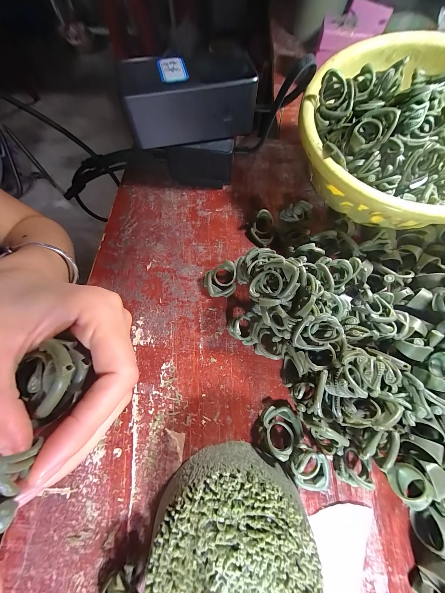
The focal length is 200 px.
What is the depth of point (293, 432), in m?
0.15
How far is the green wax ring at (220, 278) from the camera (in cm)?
21.3
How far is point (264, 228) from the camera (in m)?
0.22
